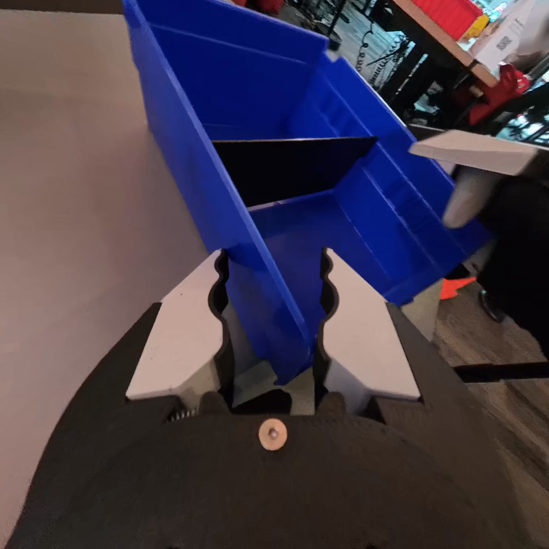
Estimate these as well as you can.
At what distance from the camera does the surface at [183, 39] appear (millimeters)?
195 millimeters
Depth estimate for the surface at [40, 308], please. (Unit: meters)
0.144 meters
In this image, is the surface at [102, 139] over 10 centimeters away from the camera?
yep
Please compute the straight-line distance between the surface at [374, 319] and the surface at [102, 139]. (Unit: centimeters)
27.3 centimeters
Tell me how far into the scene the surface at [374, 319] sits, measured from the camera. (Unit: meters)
0.083 meters
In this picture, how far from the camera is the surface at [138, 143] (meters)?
0.227 meters
